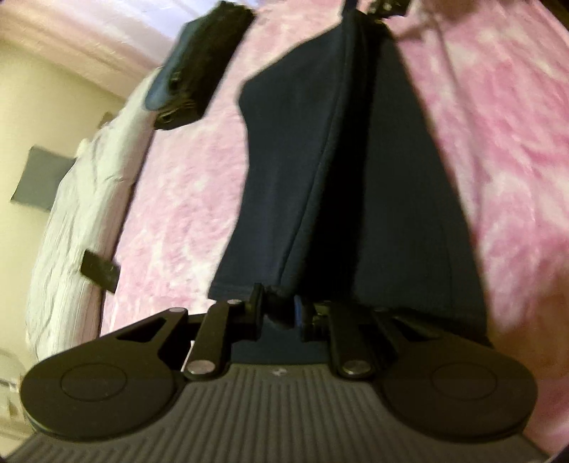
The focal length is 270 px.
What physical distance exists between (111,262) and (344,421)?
0.694m

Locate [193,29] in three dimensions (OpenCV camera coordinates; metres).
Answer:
(-0.208, -0.484, 0.481)

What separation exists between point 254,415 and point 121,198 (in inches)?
30.79

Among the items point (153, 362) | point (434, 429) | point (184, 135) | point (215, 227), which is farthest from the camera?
point (184, 135)

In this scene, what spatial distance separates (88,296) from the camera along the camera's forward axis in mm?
573

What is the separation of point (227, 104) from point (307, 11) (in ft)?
0.780

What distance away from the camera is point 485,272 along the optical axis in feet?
0.361

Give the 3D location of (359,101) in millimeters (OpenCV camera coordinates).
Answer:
(57, -91, 168)

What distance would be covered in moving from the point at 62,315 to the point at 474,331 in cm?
84.2

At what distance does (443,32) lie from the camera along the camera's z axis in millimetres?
157

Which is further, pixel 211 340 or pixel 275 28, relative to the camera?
pixel 275 28

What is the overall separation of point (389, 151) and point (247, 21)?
1.987 ft

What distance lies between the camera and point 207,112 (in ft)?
1.606

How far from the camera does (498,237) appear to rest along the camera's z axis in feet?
0.358

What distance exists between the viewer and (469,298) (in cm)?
10.3

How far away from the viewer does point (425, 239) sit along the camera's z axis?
0.433 ft

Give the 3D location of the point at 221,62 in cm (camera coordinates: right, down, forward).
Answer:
(-13.2, -37.5, 50.2)

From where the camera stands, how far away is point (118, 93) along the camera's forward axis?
62.68 inches

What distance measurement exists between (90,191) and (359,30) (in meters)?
1.119

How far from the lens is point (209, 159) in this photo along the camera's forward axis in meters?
0.406

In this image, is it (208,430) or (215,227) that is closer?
(208,430)

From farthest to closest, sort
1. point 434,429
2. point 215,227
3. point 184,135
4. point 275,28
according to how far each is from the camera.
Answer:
point 184,135, point 275,28, point 215,227, point 434,429

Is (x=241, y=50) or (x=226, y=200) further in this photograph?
(x=241, y=50)
